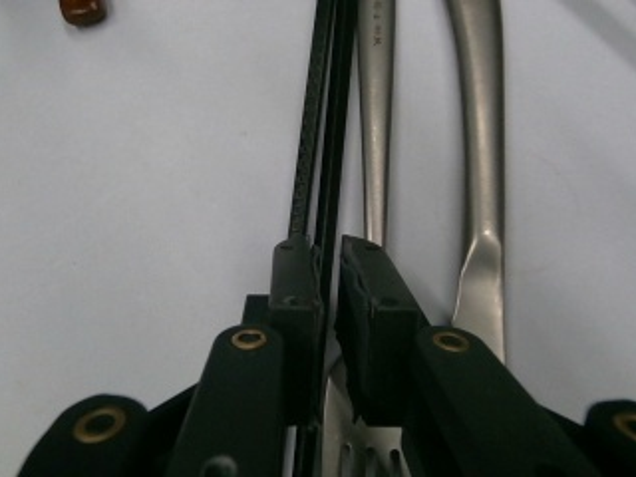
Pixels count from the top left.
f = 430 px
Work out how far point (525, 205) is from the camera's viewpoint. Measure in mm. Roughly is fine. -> 126 mm.
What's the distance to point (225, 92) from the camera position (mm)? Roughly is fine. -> 144 mm.
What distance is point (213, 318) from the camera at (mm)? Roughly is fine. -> 121 mm.
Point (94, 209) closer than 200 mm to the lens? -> Yes.
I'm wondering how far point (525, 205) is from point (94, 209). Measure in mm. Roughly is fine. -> 130 mm.
